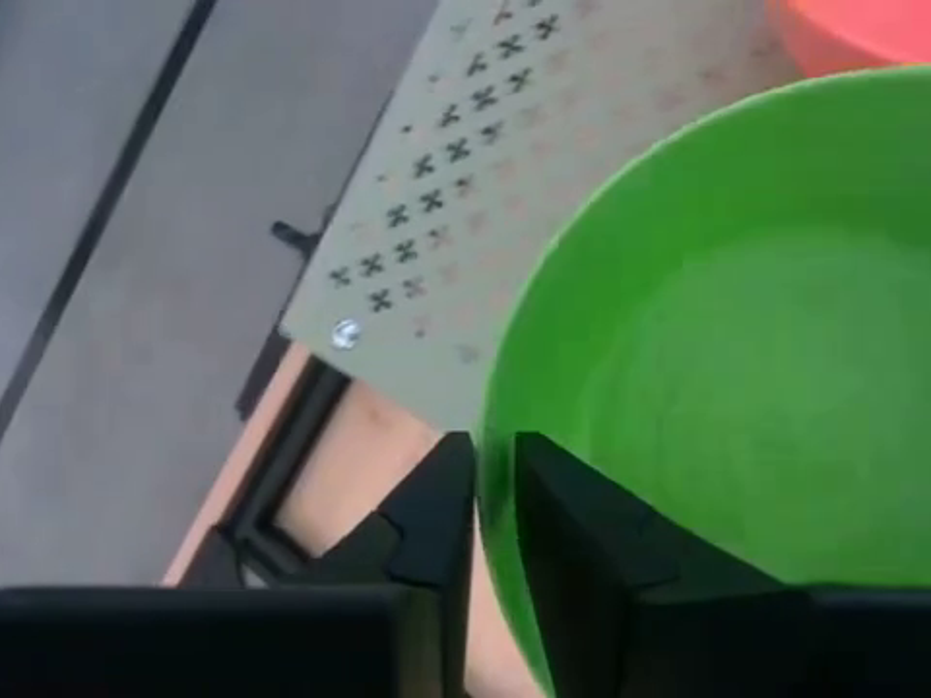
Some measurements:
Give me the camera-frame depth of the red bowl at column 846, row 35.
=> It's 11.7 cm away.
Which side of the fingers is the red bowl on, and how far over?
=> Best guess: 6.7 cm right.
